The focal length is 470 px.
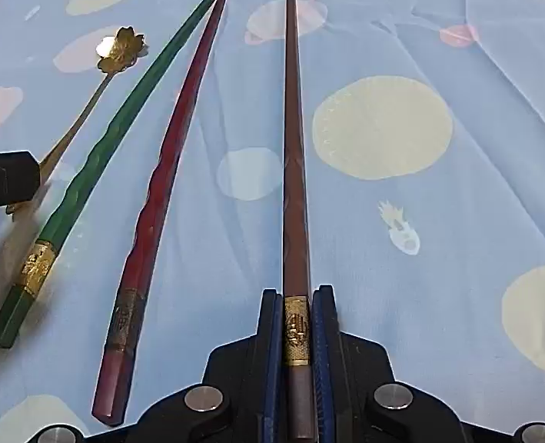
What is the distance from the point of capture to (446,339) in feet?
0.38

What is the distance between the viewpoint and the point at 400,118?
0.555ft

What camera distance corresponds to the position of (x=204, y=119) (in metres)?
0.19

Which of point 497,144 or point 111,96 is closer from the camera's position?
point 497,144

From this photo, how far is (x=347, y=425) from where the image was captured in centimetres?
7.3

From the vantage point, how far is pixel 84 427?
0.12m

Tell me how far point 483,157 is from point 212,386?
0.12 m

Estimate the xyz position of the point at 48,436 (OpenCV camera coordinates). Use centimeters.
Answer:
(-3.7, 3.6, 6.7)

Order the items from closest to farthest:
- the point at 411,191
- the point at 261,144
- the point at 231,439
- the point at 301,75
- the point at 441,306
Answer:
the point at 231,439, the point at 441,306, the point at 411,191, the point at 261,144, the point at 301,75

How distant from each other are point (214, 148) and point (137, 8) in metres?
0.15

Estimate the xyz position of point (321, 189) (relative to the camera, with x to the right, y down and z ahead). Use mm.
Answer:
(16, -10, 155)

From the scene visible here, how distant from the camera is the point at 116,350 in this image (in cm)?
12.8

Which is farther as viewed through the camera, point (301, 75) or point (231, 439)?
point (301, 75)

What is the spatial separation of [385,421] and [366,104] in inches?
5.20

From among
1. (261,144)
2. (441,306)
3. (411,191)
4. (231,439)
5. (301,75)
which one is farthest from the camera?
(301,75)

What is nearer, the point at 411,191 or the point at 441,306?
the point at 441,306

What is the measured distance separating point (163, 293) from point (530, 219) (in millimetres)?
115

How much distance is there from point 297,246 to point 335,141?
0.155 feet

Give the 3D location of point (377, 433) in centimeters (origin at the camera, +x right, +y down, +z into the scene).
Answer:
(1.7, 3.5, 7.2)

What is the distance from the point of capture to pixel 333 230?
0.14 metres

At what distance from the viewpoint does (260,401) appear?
8.0 centimetres

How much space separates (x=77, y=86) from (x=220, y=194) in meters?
0.12

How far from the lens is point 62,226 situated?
0.16 meters
